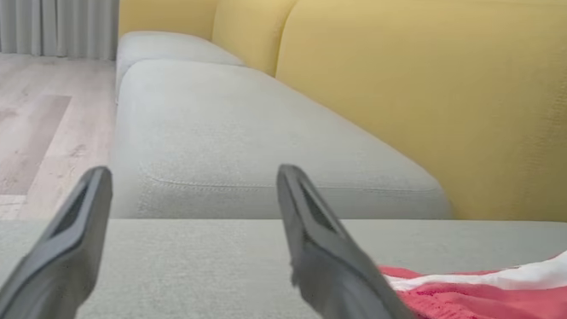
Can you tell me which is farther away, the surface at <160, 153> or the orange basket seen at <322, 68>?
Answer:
This photo doesn't show any orange basket.
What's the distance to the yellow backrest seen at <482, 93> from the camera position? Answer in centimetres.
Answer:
The camera sees the yellow backrest seen at <482, 93> at a depth of 81.3 centimeters.
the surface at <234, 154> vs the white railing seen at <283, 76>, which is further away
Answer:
I can't answer that: there isn't a white railing in the photo.
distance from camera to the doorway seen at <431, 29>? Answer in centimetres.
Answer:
I don't see any doorway in this image.
